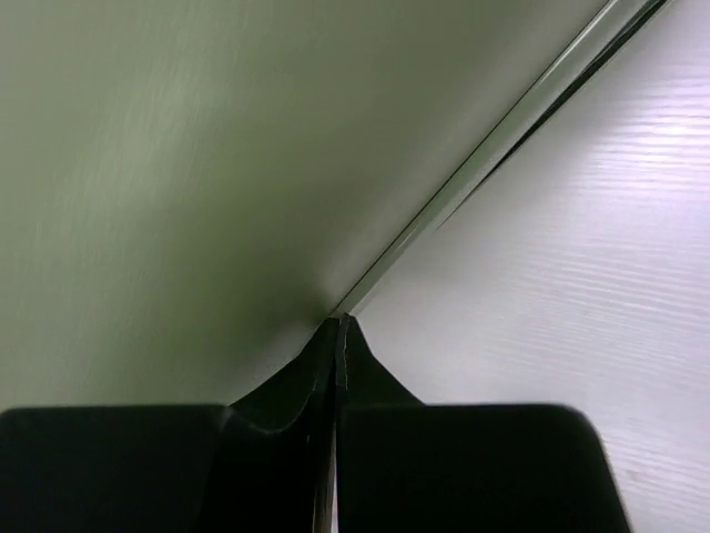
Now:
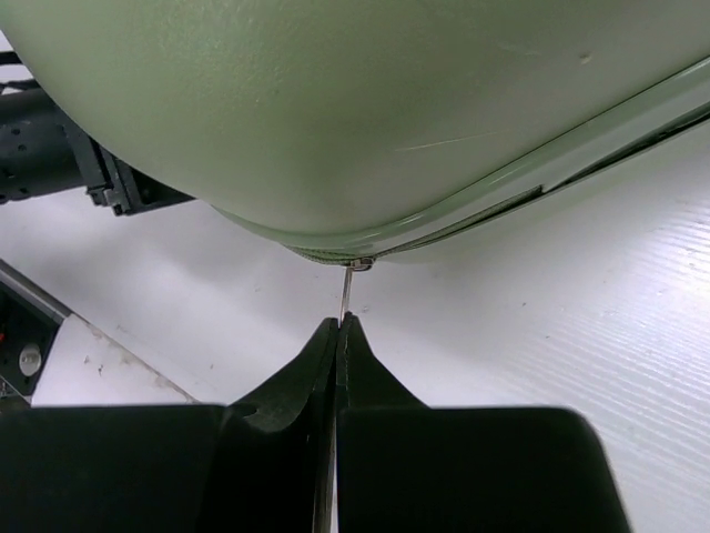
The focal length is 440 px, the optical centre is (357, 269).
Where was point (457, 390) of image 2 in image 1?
hidden
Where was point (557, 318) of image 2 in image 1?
[430, 308]
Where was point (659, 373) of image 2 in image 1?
[512, 336]
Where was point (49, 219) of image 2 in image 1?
out of view
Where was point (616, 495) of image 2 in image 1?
on the gripper
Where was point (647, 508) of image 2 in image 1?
hidden
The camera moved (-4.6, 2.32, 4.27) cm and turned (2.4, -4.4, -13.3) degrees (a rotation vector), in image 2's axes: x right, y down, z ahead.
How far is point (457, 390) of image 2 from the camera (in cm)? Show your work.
In image 1: hidden, so can't triangulate
Estimated depth ≈ 24.5 cm
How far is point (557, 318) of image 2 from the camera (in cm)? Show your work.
In image 1: (430, 308)
Lens distortion: small
Without the rotation = (430, 308) rotated by (-2.4, 4.4, 13.3) degrees = (452, 347)
Disparity in x = 452 − 557 = -105 px
Pixels from centre = 452 − 357 = 95 px
Depth = (focal length × move right − pixels from centre × move ahead) ÷ disparity = (440 × (-4.6) − 95 × 4.27) ÷ (-105) = (-2024 − 405.65) ÷ (-105) = -2429.65 ÷ (-105) = 23.1 cm
